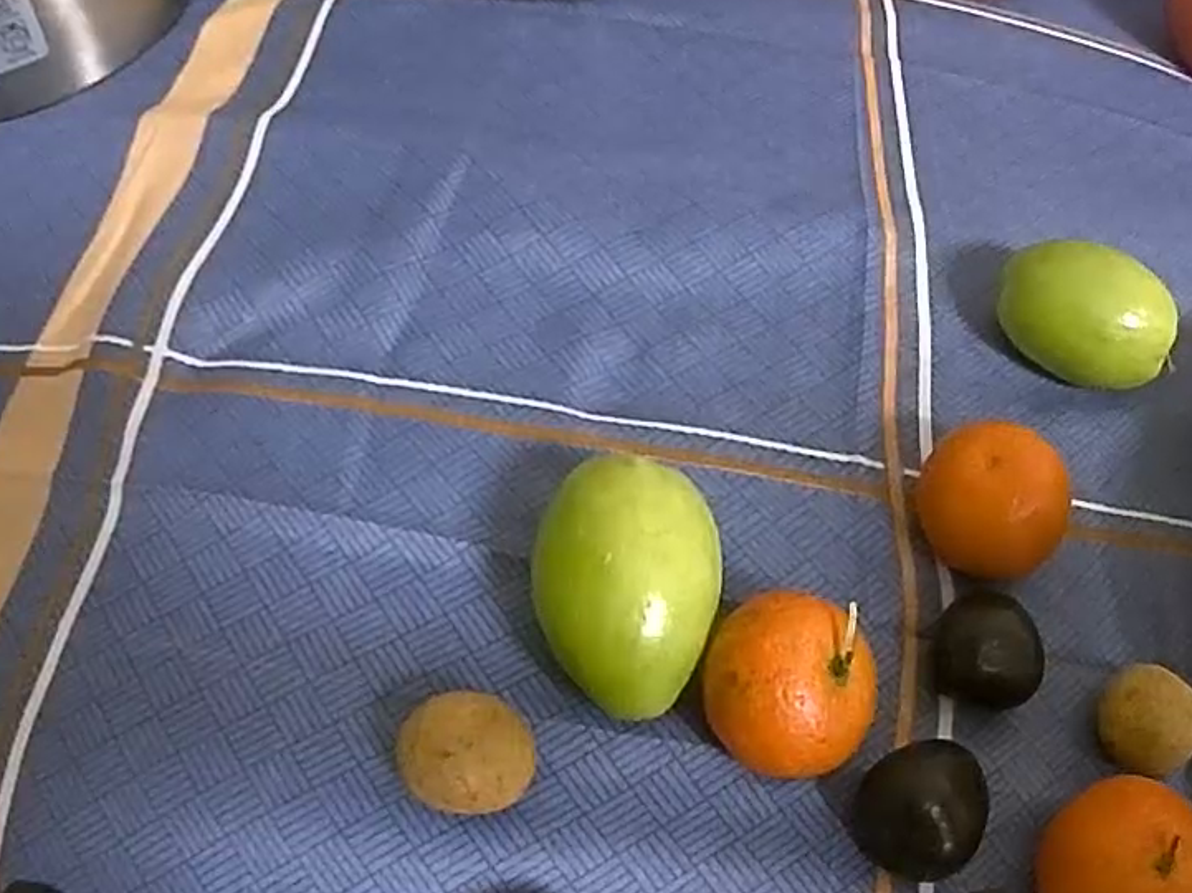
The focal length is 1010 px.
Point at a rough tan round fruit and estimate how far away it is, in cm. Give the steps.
Location: (467, 754)
Opposite edges: (395, 753), (534, 753)
Apparent size = 534 − 395 = 139 px
Physical size ≈ 2.6 cm
Depth = focal length × physical size / apparent size = 1010 × 2.6 / 139 = 18.9 cm
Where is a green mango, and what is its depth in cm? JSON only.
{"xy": [1091, 313], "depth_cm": 21.6}
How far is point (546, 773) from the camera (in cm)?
20.5
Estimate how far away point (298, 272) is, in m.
0.263
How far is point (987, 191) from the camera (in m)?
0.268
